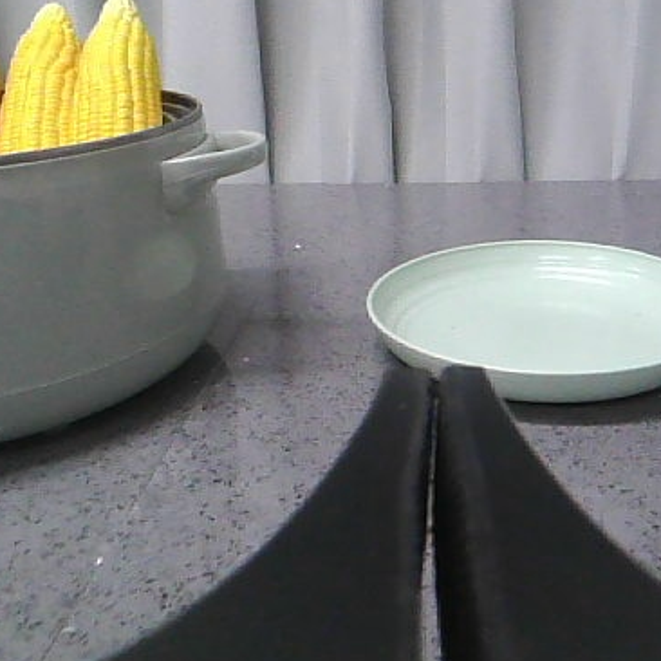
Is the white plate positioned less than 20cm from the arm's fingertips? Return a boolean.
false
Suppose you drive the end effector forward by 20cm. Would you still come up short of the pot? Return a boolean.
true
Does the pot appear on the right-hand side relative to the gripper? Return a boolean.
false
